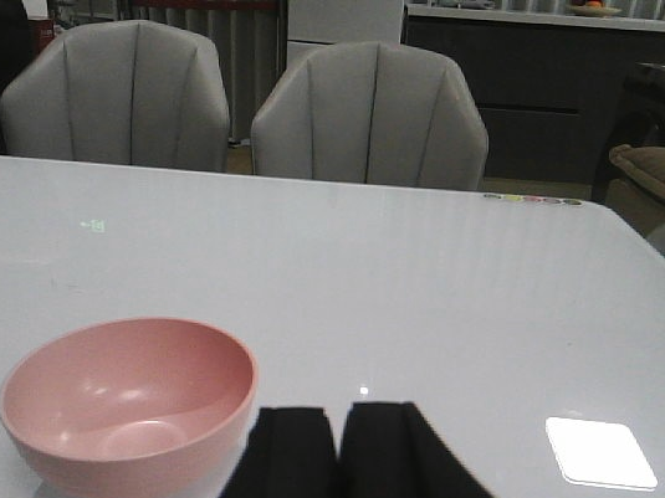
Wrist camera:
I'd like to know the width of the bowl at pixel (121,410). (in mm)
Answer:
121
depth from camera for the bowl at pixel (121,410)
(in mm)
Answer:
371
